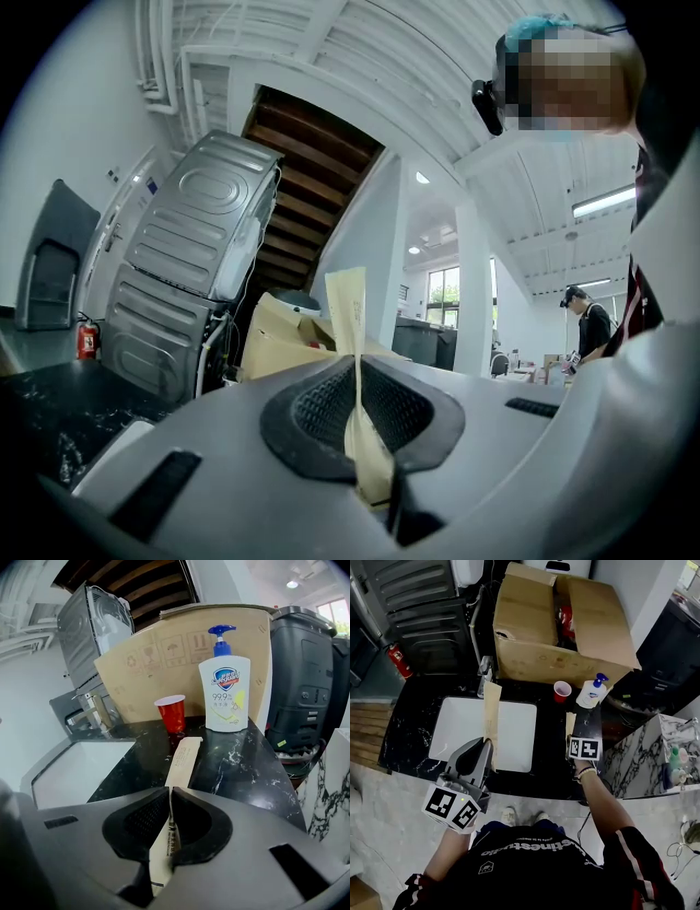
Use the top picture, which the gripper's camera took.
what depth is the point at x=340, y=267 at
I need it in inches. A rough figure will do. I'd estimate 65 inches.
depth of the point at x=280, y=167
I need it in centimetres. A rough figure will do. About 81 centimetres from the camera.
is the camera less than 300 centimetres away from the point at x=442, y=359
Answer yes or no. Yes
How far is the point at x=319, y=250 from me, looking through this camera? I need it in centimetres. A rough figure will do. It's about 205 centimetres away.
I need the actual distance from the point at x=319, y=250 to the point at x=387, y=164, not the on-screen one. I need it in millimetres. roughly 1263 millimetres
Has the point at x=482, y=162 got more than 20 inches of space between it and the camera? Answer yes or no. Yes
